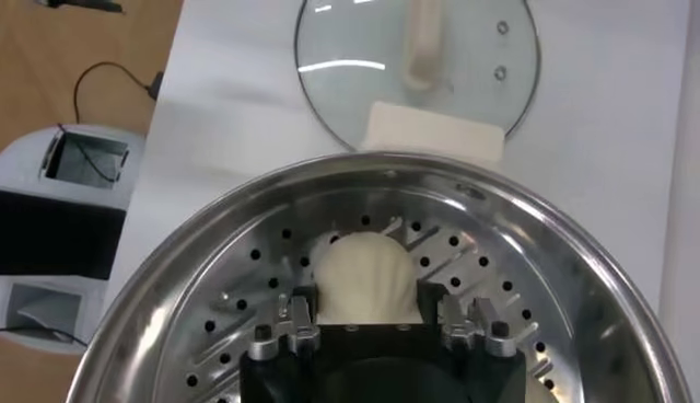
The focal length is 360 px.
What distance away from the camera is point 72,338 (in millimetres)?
845

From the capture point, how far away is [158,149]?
1.308 feet

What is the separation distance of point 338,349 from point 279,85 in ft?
1.095

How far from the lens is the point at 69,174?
0.926 m

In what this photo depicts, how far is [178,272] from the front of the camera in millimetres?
198

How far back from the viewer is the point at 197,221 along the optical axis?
0.571ft

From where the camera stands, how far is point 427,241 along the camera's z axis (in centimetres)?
24.7

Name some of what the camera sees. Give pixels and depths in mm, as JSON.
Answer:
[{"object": "baozi", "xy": [366, 279], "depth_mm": 217}]

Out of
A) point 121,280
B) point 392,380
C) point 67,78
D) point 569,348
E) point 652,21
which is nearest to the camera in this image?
point 392,380

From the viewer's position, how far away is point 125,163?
35.28 inches

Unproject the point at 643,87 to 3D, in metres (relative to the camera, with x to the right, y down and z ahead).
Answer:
(0.338, -0.141, 0.414)

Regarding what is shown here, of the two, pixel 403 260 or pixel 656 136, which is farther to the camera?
pixel 656 136

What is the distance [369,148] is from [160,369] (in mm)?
180

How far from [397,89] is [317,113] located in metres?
0.094

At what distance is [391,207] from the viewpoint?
0.797 feet

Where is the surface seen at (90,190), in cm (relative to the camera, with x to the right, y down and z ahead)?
(-63.7, -4.5, 86.5)

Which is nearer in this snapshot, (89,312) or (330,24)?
(330,24)

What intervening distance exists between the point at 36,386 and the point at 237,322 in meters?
1.235
